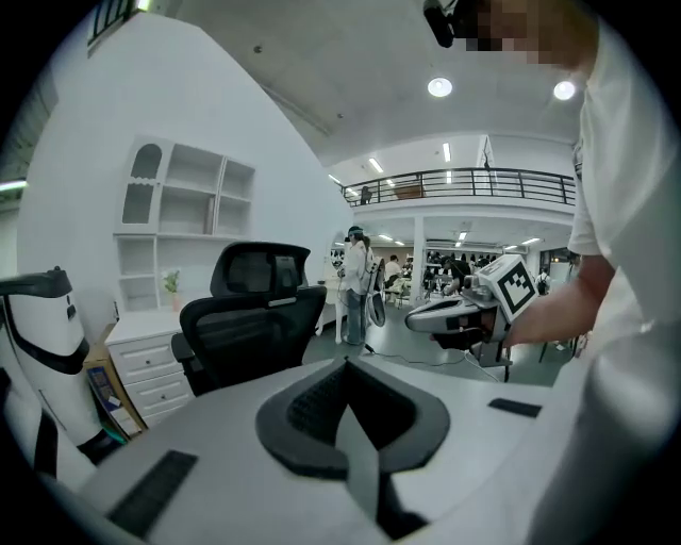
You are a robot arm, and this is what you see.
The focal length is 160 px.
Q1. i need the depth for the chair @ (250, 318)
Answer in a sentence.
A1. The chair @ (250, 318) sits about 0.42 m away.

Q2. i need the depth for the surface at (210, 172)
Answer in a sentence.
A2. The surface at (210, 172) sits about 0.92 m away.

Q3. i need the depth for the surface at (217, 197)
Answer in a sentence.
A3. The surface at (217, 197) sits about 0.94 m away.

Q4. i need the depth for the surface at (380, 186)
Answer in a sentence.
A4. The surface at (380, 186) sits about 4.81 m away.

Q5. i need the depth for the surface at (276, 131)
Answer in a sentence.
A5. The surface at (276, 131) sits about 1.36 m away.

